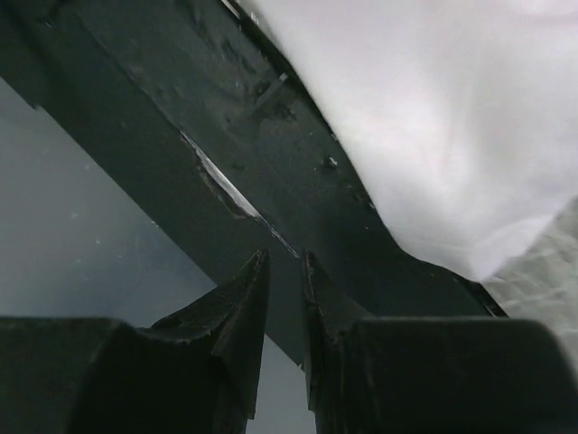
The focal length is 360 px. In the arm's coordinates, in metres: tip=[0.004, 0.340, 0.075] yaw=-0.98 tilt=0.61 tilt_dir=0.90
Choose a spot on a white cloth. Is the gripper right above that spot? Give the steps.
White cloth: pixel (446, 99)
Spot straight below the gripper: (309, 219)
Offset right in the image ≈ 0.067 m
Offset up in the image ≈ 0.064 m
Image right, in the arm's axes = (cos(yaw), sin(yaw)) = (cos(-0.98), sin(-0.98)) = (0.557, -0.830)
Image up, in the arm's axes = (-sin(yaw), cos(yaw)) = (0.830, 0.557)
Move = offset right * image right + offset up * image up = 0.067 * (0.557, -0.830) + 0.064 * (0.830, 0.557) = (0.090, -0.020) m
Target = tip + move = (0.004, 0.340) + (0.090, -0.020) = (0.094, 0.320) m
Length of the move = sqrt(0.090^2 + (-0.020)^2) = 0.092 m
Lined up (within 0.02 m)? 0.092 >= 0.02, so no
